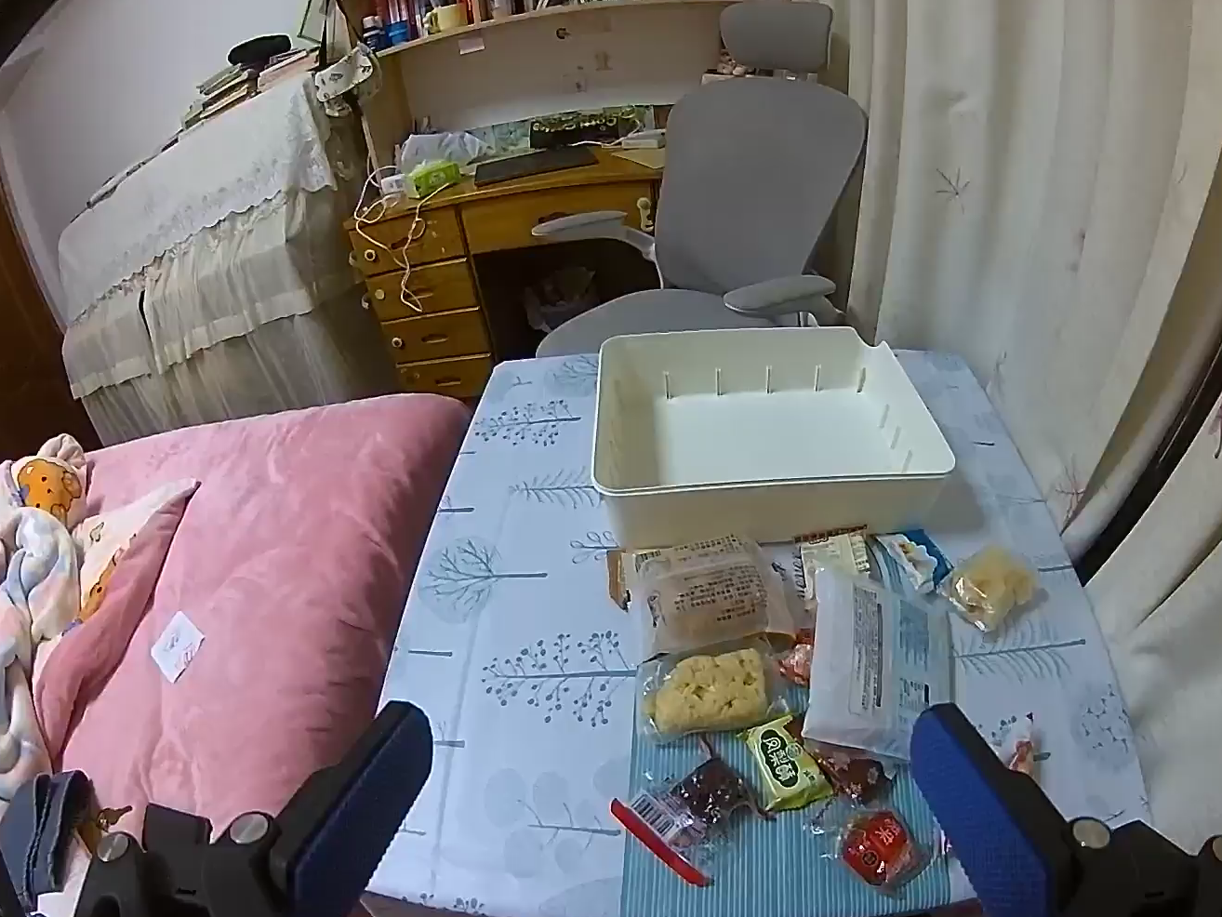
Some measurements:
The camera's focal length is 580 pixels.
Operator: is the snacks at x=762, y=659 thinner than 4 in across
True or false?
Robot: true
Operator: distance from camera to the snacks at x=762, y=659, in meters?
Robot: The snacks at x=762, y=659 sits about 0.418 m away.
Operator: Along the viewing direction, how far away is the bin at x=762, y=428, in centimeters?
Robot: Maybe 61.8 cm.
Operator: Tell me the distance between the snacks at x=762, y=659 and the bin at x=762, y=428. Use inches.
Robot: About 11.6 in apart.
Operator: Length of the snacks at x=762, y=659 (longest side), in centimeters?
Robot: Approximately 9.7 cm.
